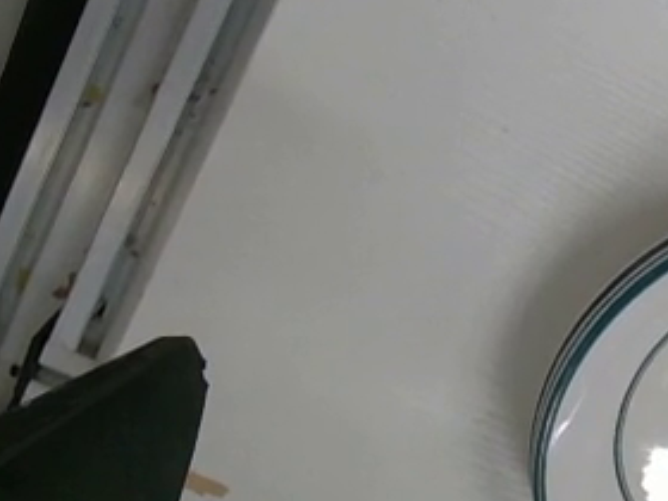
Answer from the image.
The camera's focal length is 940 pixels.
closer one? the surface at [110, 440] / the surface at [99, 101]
the surface at [110, 440]
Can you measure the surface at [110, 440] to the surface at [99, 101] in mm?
270mm
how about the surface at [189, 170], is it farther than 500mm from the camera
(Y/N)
N
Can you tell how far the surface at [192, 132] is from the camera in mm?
345mm
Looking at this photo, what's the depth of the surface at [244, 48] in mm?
325mm
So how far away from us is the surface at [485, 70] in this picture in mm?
314mm
